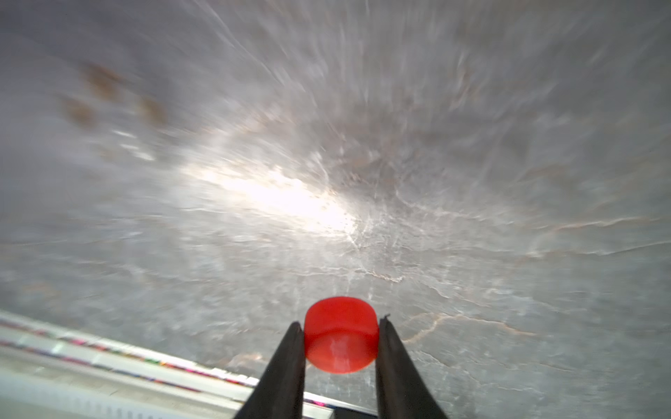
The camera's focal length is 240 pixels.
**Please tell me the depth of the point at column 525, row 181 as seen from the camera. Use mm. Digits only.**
139

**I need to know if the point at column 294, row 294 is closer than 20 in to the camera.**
Yep.

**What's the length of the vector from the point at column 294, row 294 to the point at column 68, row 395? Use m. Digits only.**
0.286

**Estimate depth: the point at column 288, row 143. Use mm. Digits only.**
137

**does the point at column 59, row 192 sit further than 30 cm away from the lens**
Nope.

